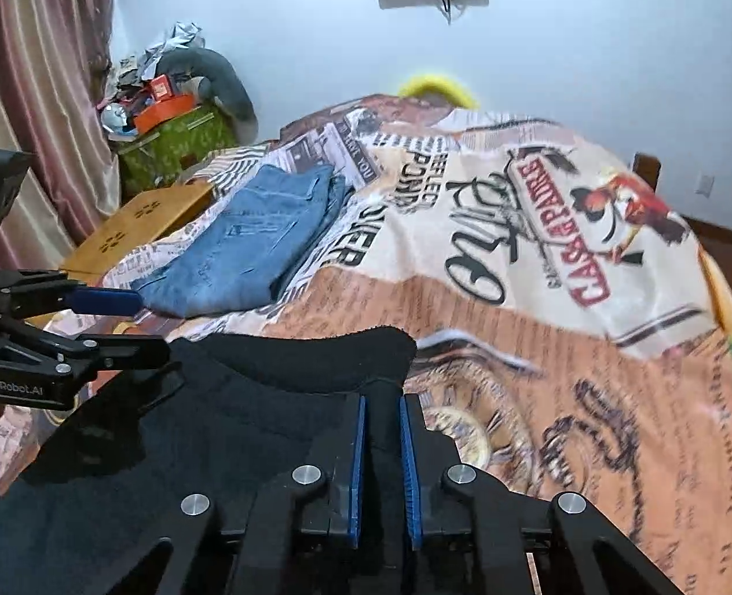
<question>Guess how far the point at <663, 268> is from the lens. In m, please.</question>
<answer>About 0.253 m from the camera.</answer>
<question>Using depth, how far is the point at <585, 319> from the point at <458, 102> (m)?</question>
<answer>roughly 1.265 m</answer>
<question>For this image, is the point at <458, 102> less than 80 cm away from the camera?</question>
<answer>No</answer>
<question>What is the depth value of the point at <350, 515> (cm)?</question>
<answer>It's about 6.4 cm away.</answer>
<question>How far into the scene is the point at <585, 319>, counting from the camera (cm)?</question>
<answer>It's 26.0 cm away.</answer>
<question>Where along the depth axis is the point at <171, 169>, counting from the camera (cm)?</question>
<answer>I'd estimate 135.6 cm.</answer>
